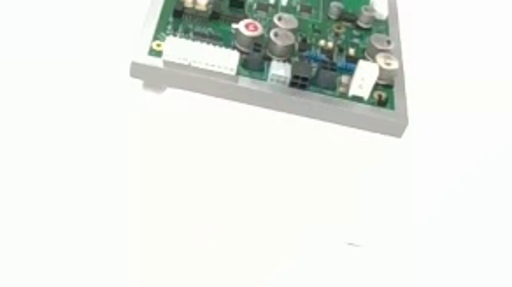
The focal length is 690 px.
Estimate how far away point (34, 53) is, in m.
0.666
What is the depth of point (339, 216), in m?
0.625
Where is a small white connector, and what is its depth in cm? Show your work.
Position in the image: (174, 51)
Edges: (163, 48), (237, 63)
Apparent size = √((237 - 163)² + (63 - 48)²) = 76 px
Physical size ≈ 5.2 cm
Distance = focal length · physical size / apparent size = 690 · 5.2 / 76 = 47.2 cm
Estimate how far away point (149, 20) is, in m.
0.501
